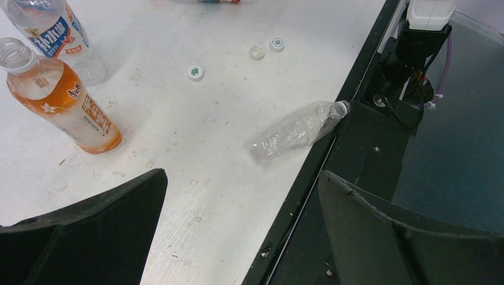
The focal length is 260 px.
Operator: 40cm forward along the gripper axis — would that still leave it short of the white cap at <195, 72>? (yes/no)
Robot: no
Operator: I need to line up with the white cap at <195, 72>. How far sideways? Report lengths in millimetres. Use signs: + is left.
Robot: 104
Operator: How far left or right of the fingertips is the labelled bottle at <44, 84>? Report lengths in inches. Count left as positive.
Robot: 8.2
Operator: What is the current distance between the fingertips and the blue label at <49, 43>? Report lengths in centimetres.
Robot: 37.7
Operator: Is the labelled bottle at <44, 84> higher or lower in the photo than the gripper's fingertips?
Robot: higher
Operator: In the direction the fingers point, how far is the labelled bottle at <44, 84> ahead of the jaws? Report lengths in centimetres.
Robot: 13.0
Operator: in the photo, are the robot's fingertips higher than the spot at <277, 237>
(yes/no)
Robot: yes
